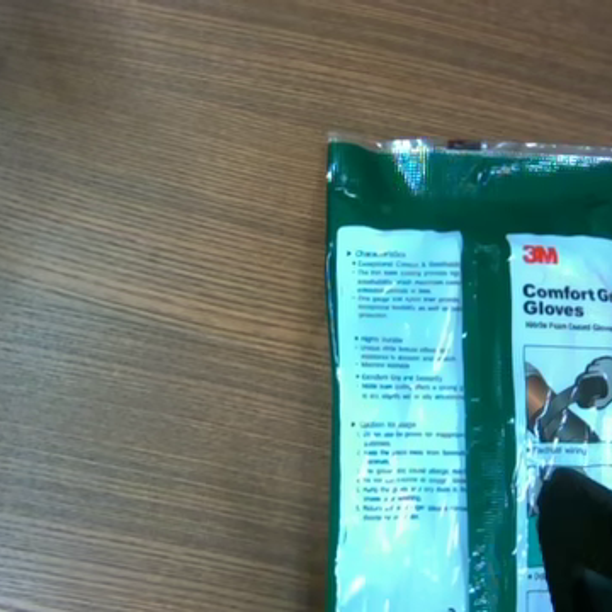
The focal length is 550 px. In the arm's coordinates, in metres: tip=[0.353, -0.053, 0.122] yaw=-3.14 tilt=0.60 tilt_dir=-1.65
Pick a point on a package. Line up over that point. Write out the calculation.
Package: at (480, 374)
Spot straight below the gripper: (237, 436)
Gap right in the image ≈ 0.097 m
Gap up in the image ≈ 0.026 m
Image right, in the arm's axes = (cos(yaw), sin(yaw)) = (cos(-3.14), sin(-3.14)) = (-1.000, -0.002)
Image up, in the arm's axes = (-sin(yaw), cos(yaw)) = (0.002, -1.000)
Move = gap right × image right + gap up × image up = 0.097 × (-1.000, -0.002) + 0.026 × (0.002, -1.000) = (-0.097, -0.026) m
New position = tip + move = (0.353, -0.053) + (-0.097, -0.026) = (0.256, -0.079) m
Distance to move = √((-0.097)² + (-0.026)²) = 0.100 m
Lined up before moving (within 0.02 m)? 0.100 ≥ 0.02, so no
